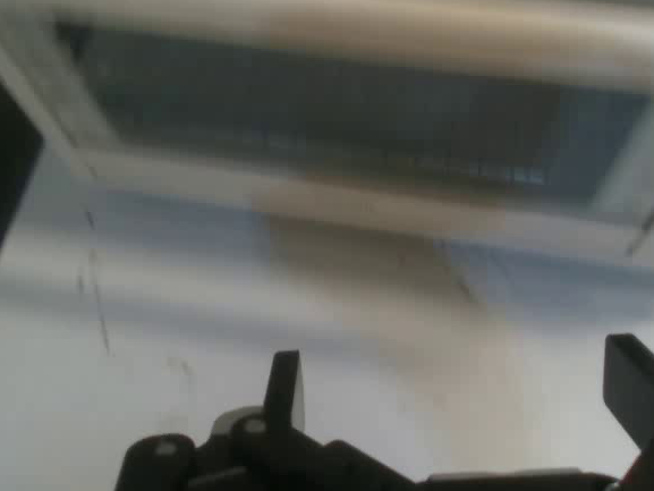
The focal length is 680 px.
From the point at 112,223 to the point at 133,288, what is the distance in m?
0.06

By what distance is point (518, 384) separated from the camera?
480mm

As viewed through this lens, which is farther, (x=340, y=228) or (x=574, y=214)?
(x=340, y=228)

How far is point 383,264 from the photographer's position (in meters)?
0.52

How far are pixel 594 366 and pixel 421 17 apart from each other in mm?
300

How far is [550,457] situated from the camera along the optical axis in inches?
18.13

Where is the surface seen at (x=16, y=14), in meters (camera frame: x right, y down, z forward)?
(-0.160, -0.119, 0.357)

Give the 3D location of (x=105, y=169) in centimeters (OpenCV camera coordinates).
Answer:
(-15.9, -5.5, 49.5)

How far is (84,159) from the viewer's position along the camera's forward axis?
0.49 metres

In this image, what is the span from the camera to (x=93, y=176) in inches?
19.97

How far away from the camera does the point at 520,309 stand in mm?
501

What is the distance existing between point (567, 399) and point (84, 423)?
334 millimetres

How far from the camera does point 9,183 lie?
22.06 inches

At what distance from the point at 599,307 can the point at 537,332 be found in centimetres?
4.9

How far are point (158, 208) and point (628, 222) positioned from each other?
1.113 ft

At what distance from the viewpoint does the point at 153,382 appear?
1.603ft

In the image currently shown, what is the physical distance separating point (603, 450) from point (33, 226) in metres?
0.45

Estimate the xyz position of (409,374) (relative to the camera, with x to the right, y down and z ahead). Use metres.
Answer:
(0.058, 0.092, 0.485)

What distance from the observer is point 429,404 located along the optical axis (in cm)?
47.6
